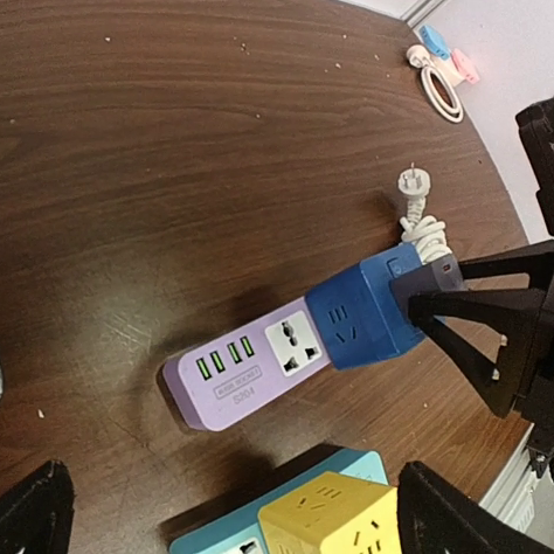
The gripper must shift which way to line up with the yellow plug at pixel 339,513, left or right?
right
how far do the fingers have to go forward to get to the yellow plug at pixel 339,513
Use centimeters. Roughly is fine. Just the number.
5
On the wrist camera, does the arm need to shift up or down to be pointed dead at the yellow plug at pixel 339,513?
down
